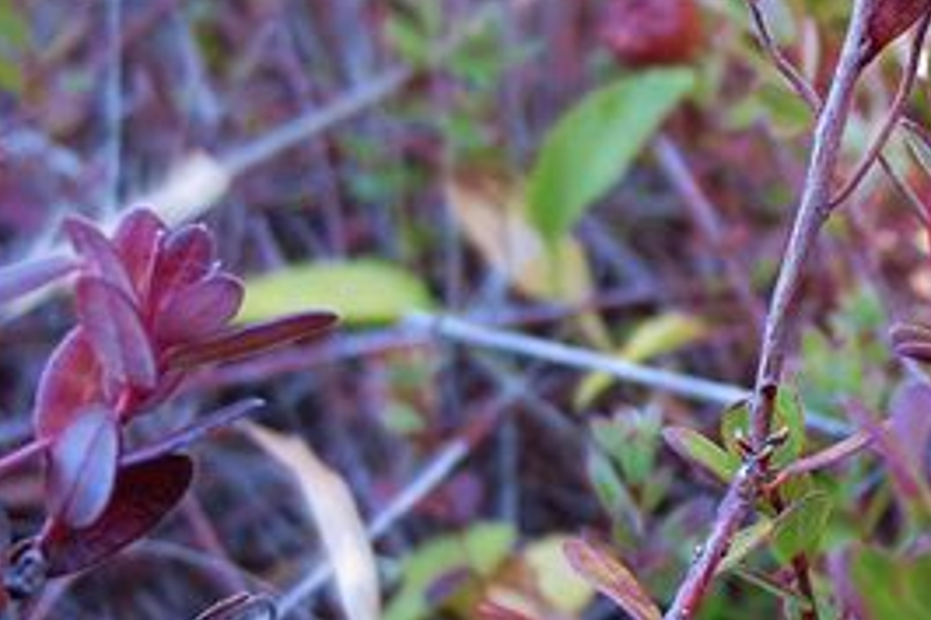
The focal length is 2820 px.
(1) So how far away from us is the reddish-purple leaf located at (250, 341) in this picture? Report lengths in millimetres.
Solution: approximately 164 mm
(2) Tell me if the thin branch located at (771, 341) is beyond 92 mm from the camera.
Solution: yes
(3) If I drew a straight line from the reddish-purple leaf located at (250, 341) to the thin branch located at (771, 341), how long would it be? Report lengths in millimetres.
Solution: approximately 32 mm
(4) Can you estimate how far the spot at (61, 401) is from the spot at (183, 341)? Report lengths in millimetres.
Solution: approximately 9 mm
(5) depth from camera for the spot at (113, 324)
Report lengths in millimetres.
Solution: approximately 160 mm
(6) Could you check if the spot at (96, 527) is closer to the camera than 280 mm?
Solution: yes
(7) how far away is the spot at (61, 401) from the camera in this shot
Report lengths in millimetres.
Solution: approximately 166 mm
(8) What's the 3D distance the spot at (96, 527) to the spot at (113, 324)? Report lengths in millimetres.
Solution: approximately 12 mm
